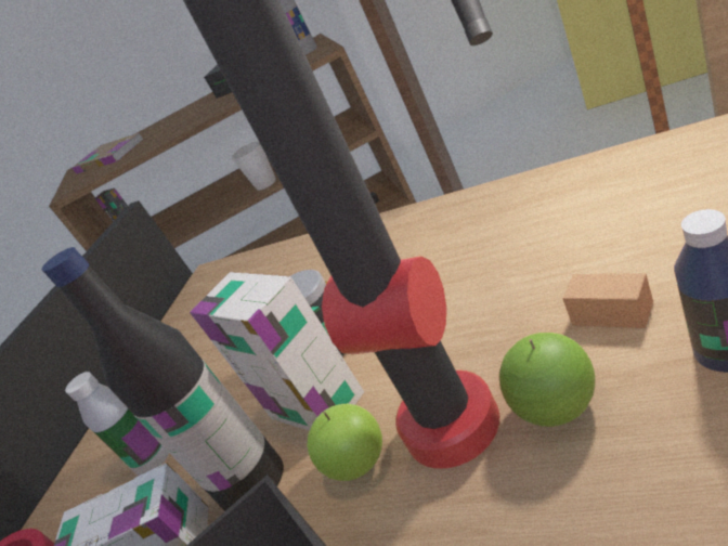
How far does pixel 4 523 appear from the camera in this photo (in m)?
0.811

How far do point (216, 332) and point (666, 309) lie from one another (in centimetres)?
44.2

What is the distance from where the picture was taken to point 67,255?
527 mm

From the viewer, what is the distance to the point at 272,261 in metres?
1.069

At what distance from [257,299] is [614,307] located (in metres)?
0.339

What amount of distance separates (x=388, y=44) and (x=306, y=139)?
53.14 inches

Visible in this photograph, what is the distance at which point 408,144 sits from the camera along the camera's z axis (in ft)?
9.250

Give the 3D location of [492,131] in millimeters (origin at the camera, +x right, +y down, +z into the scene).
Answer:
(516, -567, 2576)

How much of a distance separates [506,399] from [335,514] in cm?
19.2

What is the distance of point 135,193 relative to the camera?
2628 millimetres

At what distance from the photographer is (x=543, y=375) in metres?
0.521

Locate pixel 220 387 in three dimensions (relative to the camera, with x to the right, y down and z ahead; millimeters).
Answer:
(-135, 108, 616)

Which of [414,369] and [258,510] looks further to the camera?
[414,369]

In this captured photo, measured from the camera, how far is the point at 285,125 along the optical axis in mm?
431

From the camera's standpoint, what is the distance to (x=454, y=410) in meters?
0.566

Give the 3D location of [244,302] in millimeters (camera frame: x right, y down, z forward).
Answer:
(-114, 29, 626)

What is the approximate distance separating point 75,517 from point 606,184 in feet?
2.325

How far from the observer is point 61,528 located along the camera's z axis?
632 millimetres

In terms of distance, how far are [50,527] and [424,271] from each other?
22.39 inches

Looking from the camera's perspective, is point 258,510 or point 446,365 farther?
point 446,365
